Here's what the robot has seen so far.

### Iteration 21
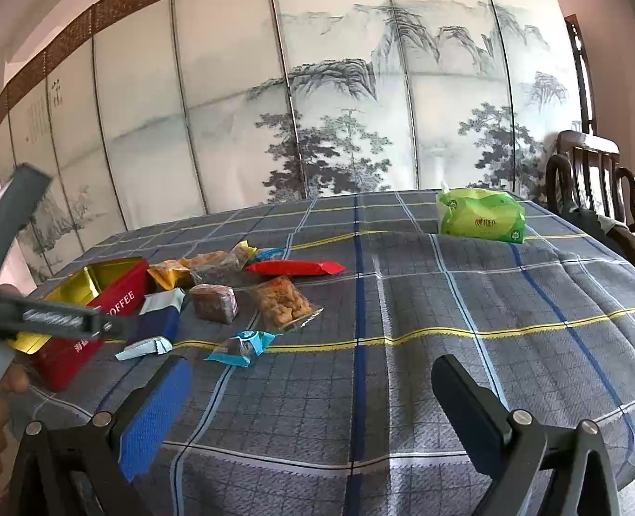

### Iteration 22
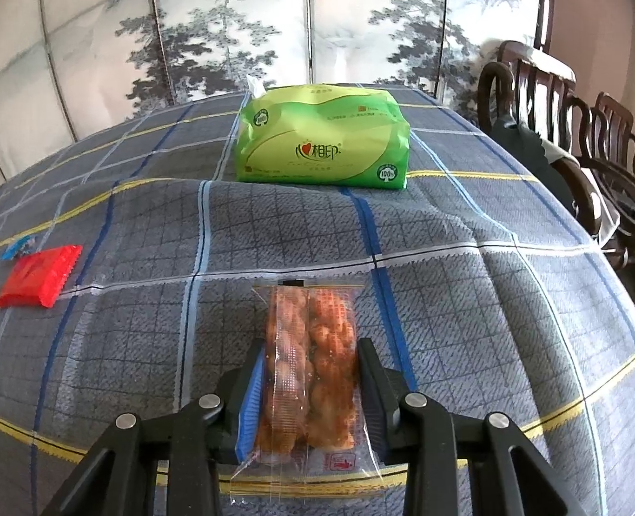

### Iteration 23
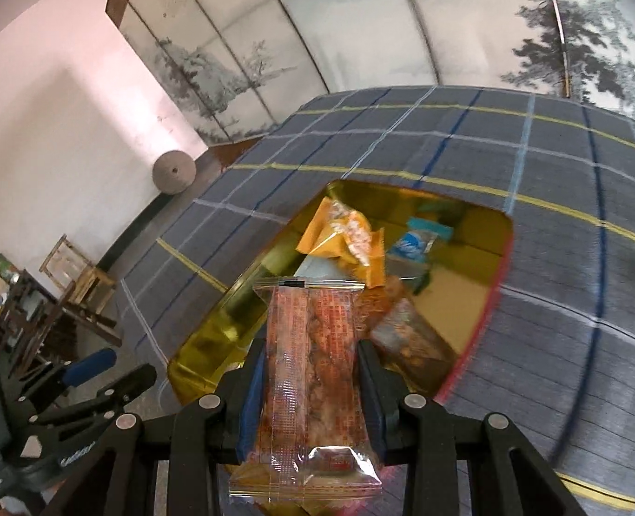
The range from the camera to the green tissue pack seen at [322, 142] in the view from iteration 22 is 20.3 cm.
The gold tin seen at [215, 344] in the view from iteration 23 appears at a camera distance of 23.4 cm.
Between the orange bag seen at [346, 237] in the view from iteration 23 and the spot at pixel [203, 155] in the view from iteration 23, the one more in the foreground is the orange bag seen at [346, 237] in the view from iteration 23.
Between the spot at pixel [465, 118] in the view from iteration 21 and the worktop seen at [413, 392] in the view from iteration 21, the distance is 122.1 cm.
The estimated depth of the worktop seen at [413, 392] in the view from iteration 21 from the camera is 17.2 cm.
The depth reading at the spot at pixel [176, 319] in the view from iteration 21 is 29.2 cm.
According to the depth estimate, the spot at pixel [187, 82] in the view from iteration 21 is 103.5 cm from the camera.
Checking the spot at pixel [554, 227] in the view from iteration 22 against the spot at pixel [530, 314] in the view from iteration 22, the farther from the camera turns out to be the spot at pixel [554, 227] in the view from iteration 22.
